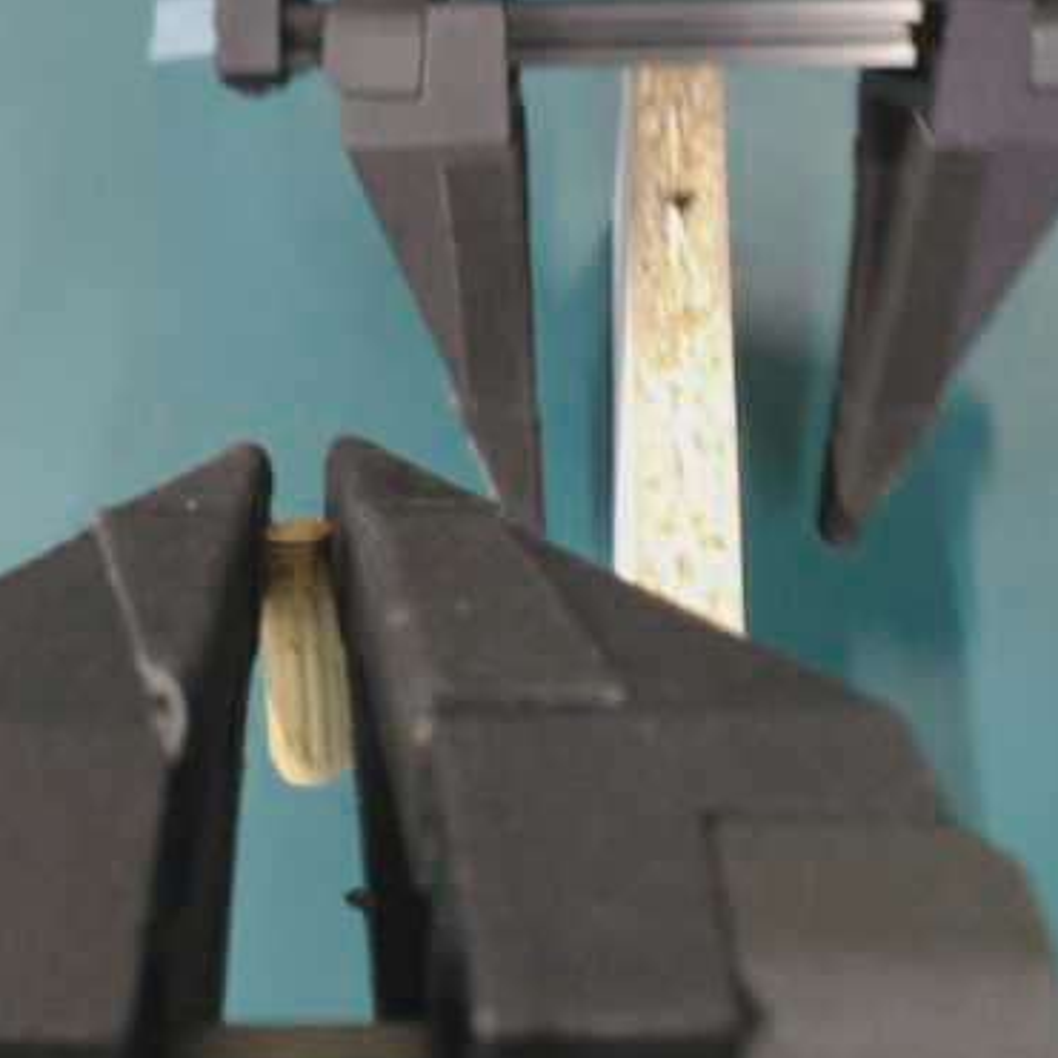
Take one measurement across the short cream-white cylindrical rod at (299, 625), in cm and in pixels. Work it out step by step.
Actual span ≈ 2.3 cm
Edges: (290, 522), (315, 784)
Span in pixels = √((315 - 290)² + (784 - 522)²) = 263 px
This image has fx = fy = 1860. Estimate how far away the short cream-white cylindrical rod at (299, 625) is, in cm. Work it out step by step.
Depth = focal length · actual span / span in pixels = 1860 · 2.3 / 263 = 16.3 cm
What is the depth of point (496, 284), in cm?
29.1
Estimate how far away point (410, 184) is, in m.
0.287
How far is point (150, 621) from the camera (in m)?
0.108
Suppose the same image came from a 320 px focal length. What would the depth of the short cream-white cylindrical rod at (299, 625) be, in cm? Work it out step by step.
Depth = focal length · actual span / span in pixels = 320 · 2.3 / 263 = 2.8 cm
